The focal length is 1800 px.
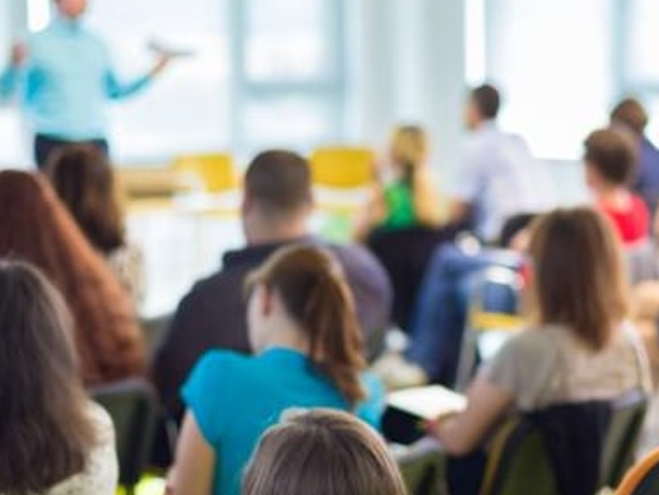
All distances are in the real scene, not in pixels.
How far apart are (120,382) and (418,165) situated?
3.44 m

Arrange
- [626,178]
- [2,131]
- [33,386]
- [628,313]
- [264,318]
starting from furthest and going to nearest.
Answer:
[2,131] > [626,178] > [628,313] > [264,318] > [33,386]

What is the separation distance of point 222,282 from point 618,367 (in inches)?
44.7

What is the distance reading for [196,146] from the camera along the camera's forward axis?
11.6m

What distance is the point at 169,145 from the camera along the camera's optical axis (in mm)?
11491

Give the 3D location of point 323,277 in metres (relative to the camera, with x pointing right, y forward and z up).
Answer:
(-0.01, 3.69, -0.06)

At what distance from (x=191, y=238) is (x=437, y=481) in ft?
24.8

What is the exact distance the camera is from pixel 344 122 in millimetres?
12413

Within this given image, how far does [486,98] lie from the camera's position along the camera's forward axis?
8.59 metres

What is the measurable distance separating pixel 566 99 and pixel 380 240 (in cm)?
442

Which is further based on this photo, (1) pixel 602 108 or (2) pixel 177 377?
(1) pixel 602 108

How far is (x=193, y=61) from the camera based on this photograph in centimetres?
1164

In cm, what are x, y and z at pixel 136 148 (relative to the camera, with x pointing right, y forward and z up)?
(-122, 1137, 62)

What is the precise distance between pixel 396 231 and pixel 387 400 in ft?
11.0

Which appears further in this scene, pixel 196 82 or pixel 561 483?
pixel 196 82

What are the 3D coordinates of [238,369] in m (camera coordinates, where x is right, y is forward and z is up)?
(-0.18, 3.62, -0.24)

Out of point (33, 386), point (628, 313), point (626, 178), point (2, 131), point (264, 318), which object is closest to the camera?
point (33, 386)

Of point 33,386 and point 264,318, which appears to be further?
point 264,318

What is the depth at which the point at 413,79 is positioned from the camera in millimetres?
12145

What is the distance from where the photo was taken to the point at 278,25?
12015 mm

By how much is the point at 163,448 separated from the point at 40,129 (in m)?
4.00

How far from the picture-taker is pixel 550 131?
11939mm

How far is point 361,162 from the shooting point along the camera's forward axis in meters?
11.2
